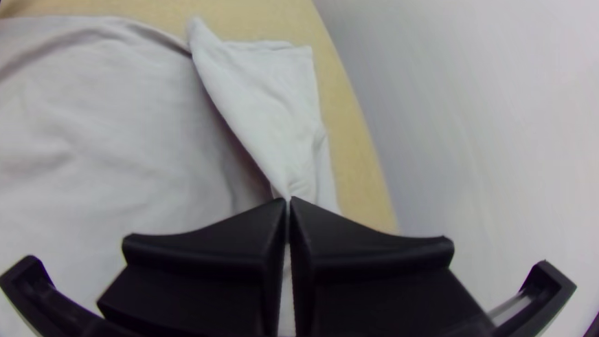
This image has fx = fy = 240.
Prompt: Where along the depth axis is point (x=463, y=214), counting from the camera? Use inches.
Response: Roughly 10.7 inches

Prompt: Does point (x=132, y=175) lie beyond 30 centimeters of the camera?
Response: No

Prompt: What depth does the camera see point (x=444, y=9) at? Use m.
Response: Roughly 0.250 meters

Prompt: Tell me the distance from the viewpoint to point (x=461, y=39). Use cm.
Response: Roughly 24.4 centimeters

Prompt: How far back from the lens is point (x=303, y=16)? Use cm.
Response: Roughly 33.4 centimeters

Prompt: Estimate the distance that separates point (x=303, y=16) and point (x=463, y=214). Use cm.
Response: Roughly 39.8 centimeters

